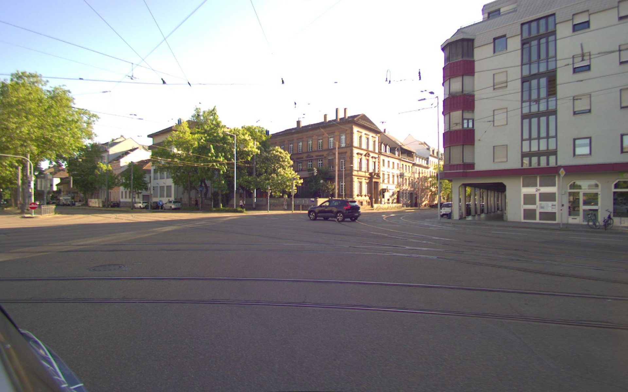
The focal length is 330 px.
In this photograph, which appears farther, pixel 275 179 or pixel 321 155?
pixel 321 155

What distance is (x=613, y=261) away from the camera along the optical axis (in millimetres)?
7753

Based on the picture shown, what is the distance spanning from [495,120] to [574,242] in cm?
1650

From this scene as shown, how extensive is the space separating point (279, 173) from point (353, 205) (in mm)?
26995

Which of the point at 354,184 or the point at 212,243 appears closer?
the point at 212,243

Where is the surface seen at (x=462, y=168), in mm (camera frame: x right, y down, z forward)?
(12285, -2084, 26241)

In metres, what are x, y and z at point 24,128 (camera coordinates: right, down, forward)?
(-31.30, -7.05, 35.90)

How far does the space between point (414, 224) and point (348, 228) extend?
4787mm

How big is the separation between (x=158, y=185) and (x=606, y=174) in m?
69.3

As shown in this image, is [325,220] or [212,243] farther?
[325,220]

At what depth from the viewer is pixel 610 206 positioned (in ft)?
68.1

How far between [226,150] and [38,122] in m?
21.8

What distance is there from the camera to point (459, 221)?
22568mm

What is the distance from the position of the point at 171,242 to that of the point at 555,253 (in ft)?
38.1

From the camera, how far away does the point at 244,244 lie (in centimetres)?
1061

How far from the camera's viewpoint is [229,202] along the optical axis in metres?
50.8

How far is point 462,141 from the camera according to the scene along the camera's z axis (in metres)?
26.3

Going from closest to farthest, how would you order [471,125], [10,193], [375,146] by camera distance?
[471,125] < [10,193] < [375,146]

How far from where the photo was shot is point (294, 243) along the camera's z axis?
34.9ft

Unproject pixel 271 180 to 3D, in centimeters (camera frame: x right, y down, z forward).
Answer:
(-543, -205, 4729)

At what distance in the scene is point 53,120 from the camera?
130 feet

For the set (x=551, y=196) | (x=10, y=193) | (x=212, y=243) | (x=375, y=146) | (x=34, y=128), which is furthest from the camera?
(x=375, y=146)

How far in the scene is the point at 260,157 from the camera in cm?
5894
